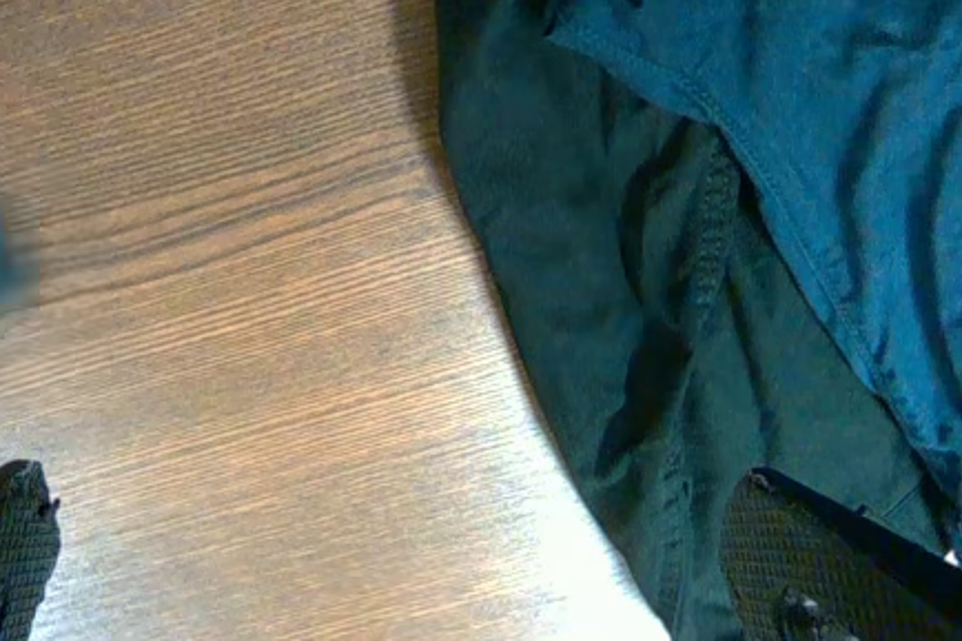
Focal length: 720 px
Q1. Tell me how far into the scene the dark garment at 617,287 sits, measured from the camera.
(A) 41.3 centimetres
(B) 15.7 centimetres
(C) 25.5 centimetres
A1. C

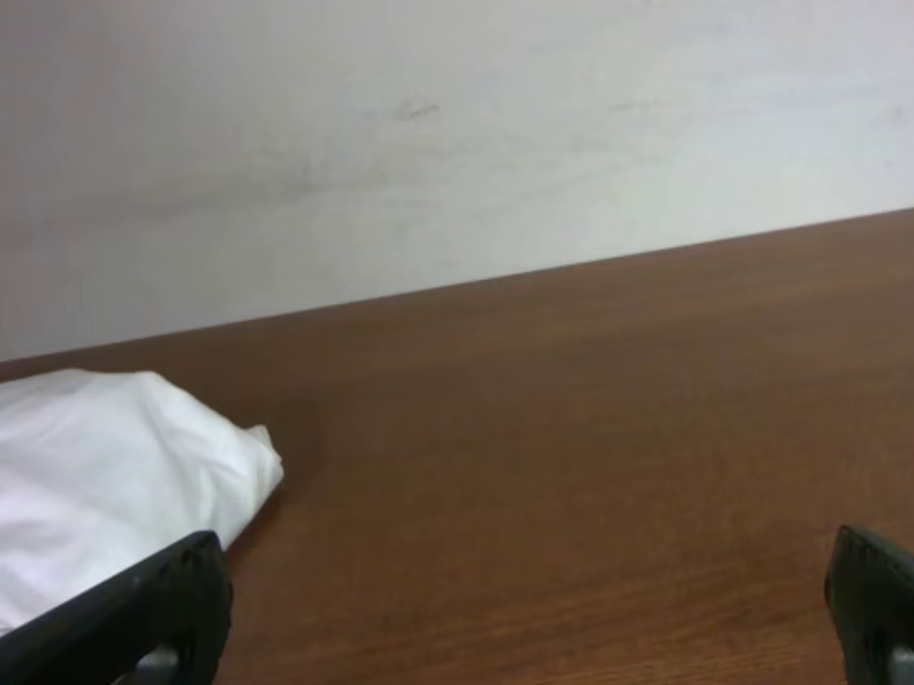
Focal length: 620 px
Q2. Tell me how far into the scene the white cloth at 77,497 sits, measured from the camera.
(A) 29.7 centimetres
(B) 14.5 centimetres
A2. A

